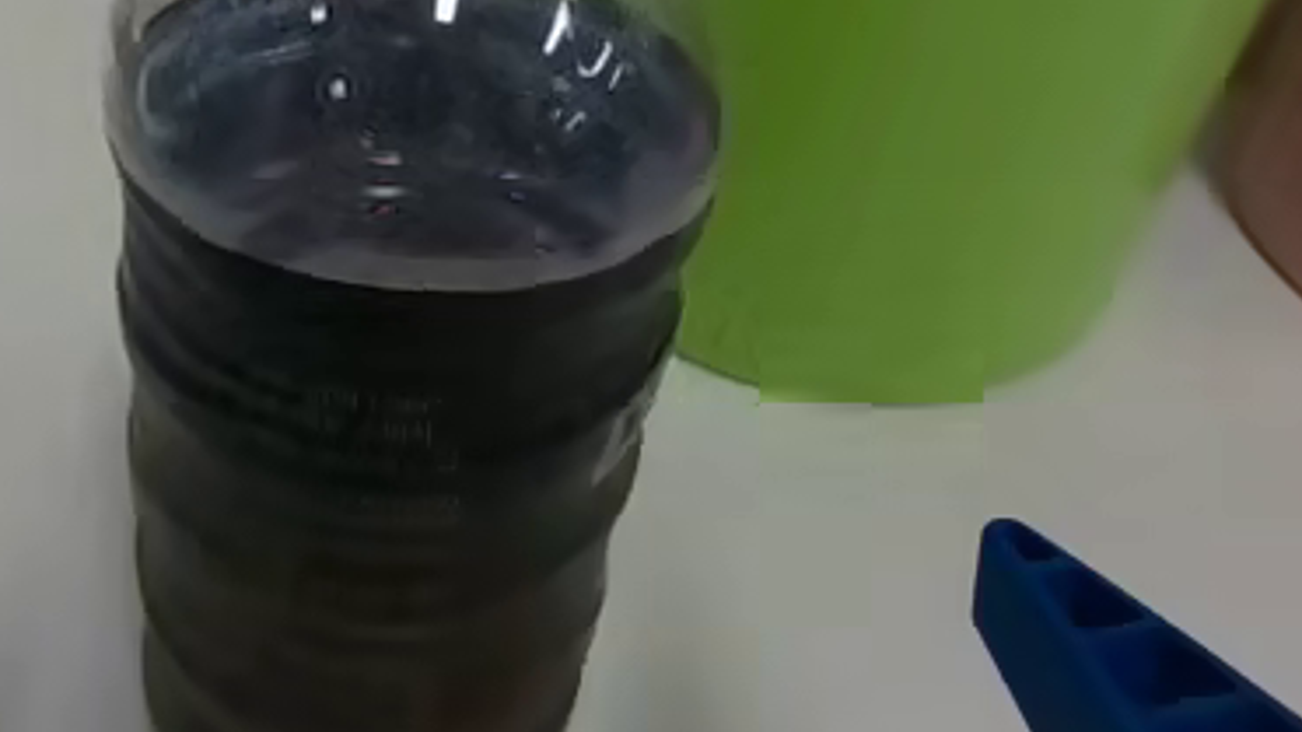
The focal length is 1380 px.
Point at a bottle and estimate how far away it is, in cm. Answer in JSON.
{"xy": [411, 152], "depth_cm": 12.7}
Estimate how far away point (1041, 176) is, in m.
0.26
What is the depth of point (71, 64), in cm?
36.8
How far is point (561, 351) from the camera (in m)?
0.14
